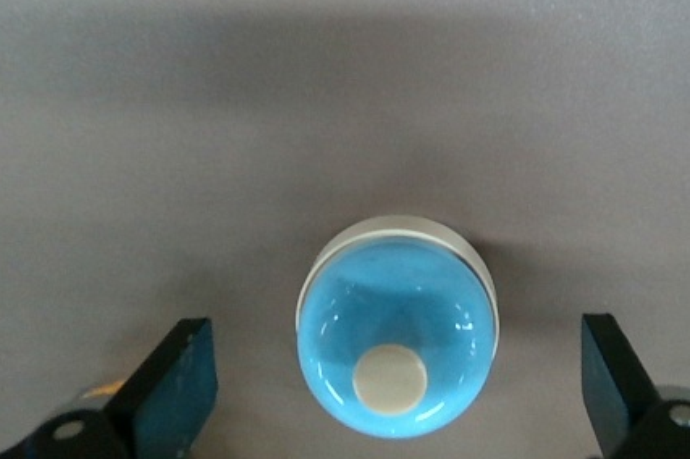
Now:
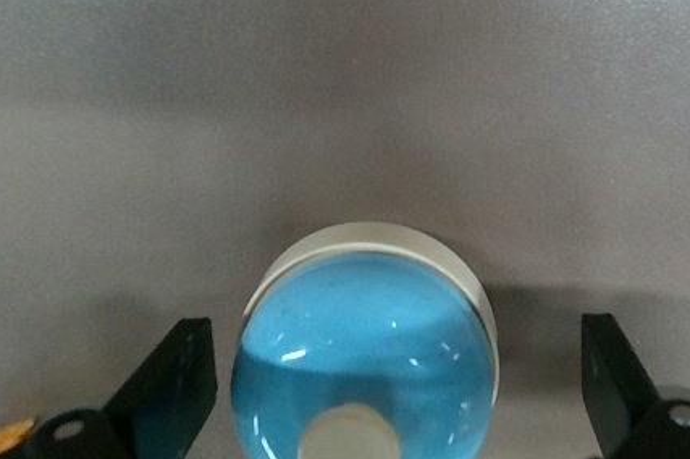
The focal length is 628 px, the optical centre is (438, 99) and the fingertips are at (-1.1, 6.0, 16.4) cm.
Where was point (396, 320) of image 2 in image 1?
[421, 286]
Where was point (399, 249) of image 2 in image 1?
[421, 234]
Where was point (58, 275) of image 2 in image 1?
[127, 245]
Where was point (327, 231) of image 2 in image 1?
[363, 221]
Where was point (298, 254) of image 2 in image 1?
[341, 240]
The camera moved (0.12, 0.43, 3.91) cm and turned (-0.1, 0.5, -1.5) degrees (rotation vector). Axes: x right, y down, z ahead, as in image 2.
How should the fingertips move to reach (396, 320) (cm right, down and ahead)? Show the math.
Match in image 1: (421, 286)
Lens distortion: small
Corrected for the turn = (421, 286) rotated by (0.1, -0.5, 1.5) degrees = (411, 284)
Shift in y = 284 - 320 = -36 px
Pixels from centre = 284 - 99 = 185 px
Depth = (focal length * move down - pixels from centre * move ahead) / shift = (628 * 0.43 - 185 * 3.91) / (-36) = (270.04 - 723.35) / (-36) = -453.31 / (-36) = 12.6 cm
Right of the camera = (x - centre x) * depth / focal length = (396 - 438) * 12.6 / 628 = -0.8 cm
Down from the camera = (y - centre y) * depth / focal length = (320 - 99) * 12.6 / 628 = 4.4 cm
From the fingertips = (right, down, depth) - fingertips = (-0.8, 4.4, 12.6) - (-1.1, 6.0, 16.4) = (0.3, -1.6, -3.8) cm
Would the fingertips close on that exact spot? no
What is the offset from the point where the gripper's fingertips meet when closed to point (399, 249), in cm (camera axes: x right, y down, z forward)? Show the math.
Match in image 1: (421, 234)
Lens distortion: small
Corrected for the turn = (421, 234) rotated by (0.1, -0.5, 1.5) degrees = (412, 232)
Shift in y = 232 - 249 = -17 px
Pixels from centre = 232 - 99 = 133 px
Depth = (focal length * move down - pixels from centre * move ahead) / shift = (628 * 0.43 - 133 * 3.91) / (-17) = (270.04 - 520.03) / (-17) = -249.99 / (-17) = 14.7 cm
Right of the camera = (x - centre x) * depth / focal length = (399 - 438) * 14.7 / 628 = -0.9 cm
Down from the camera = (y - centre y) * depth / focal length = (249 - 99) * 14.7 / 628 = 3.5 cm
From the fingertips = (right, down, depth) - fingertips = (-0.9, 3.5, 14.7) - (-1.1, 6.0, 16.4) = (0.2, -2.5, -1.7) cm
Would the fingertips close on that exact spot? no
